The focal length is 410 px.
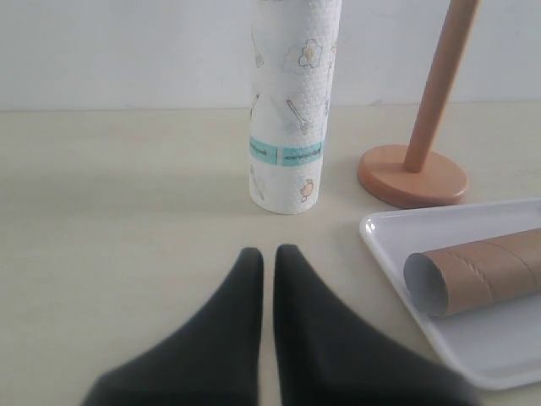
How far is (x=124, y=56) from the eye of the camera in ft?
1.986

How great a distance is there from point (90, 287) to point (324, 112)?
260 mm

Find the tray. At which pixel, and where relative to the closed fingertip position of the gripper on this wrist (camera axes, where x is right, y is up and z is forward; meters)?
(396, 255), offset (0.120, -0.035, 0.277)

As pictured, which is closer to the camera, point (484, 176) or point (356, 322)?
point (356, 322)

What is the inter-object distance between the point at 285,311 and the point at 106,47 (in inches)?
23.48

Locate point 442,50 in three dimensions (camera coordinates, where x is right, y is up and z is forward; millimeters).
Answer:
(169, 131, 410)

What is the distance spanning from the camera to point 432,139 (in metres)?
0.471

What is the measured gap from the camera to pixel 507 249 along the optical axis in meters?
0.328

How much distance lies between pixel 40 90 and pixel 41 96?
0.011 meters

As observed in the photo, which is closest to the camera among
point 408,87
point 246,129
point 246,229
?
point 246,229

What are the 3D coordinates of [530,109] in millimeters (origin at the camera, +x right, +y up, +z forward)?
(467, 133, 750)

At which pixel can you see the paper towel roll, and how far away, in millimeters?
(290, 106), 382 millimeters

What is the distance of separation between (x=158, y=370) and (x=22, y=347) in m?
0.298

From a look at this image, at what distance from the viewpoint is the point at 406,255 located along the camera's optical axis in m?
0.396

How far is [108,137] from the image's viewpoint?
571 millimetres

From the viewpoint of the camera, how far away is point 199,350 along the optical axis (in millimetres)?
65

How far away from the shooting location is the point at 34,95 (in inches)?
24.20

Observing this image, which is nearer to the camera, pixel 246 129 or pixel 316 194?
pixel 316 194

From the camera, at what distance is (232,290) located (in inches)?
3.51
